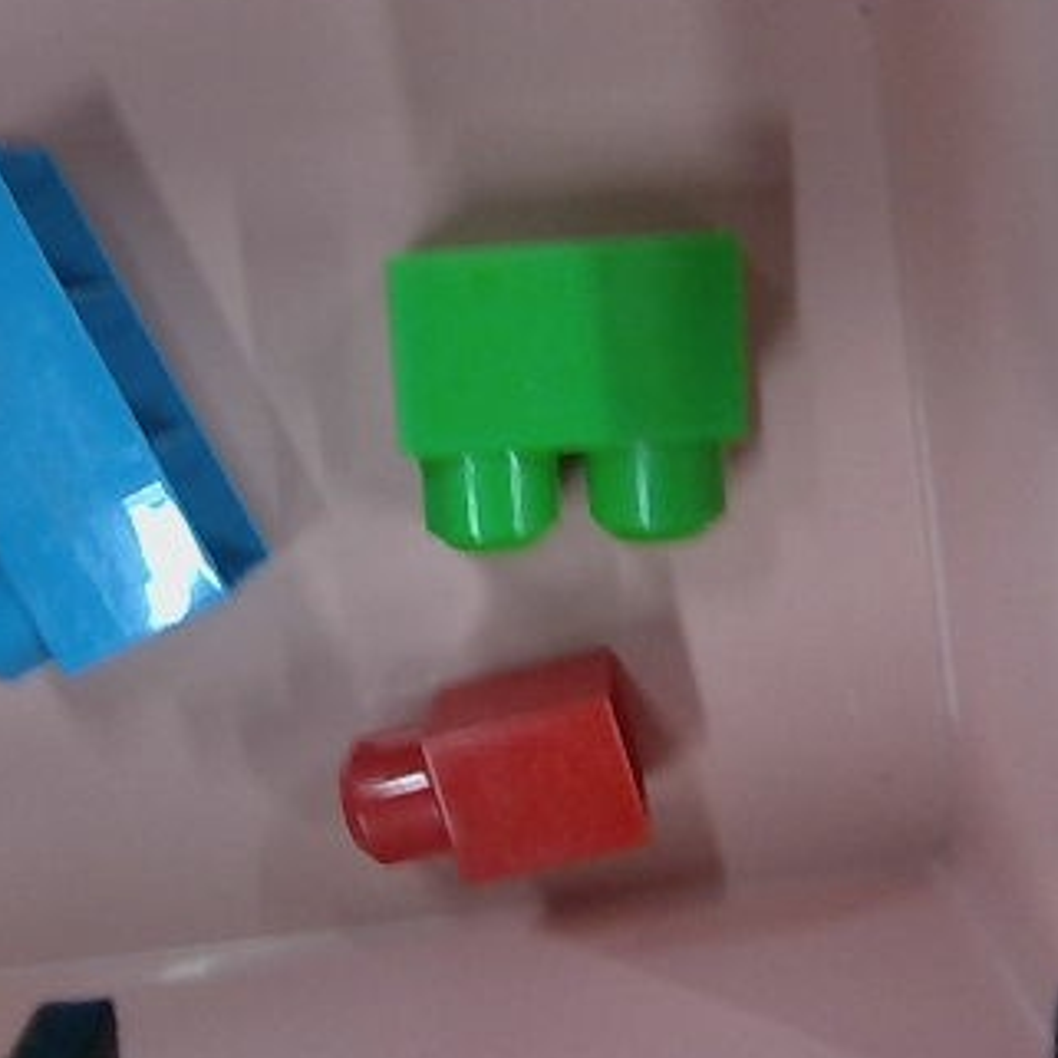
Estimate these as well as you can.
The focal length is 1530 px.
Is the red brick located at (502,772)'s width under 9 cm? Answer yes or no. Yes
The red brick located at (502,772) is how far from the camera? About 29.3 cm from the camera.
